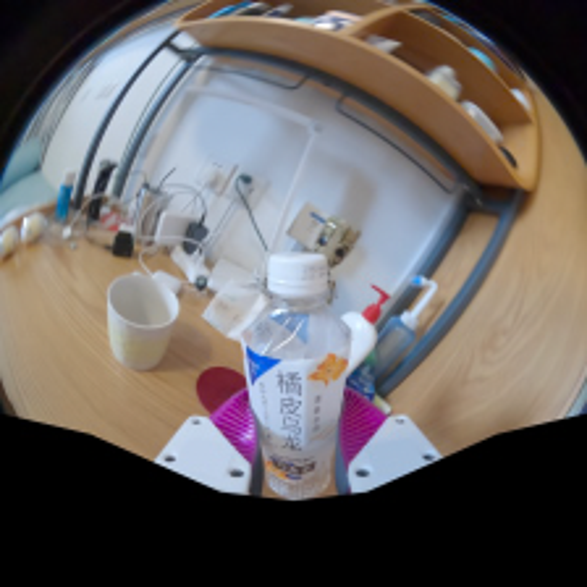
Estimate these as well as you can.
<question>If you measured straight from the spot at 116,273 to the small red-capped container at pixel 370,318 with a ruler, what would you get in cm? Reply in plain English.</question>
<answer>approx 43.9 cm</answer>
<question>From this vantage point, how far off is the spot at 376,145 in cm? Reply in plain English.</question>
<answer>Its depth is about 43.1 cm.</answer>
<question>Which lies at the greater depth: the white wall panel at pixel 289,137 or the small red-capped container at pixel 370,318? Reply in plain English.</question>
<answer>The white wall panel is farther.</answer>
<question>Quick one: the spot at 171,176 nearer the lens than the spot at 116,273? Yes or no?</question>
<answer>No</answer>
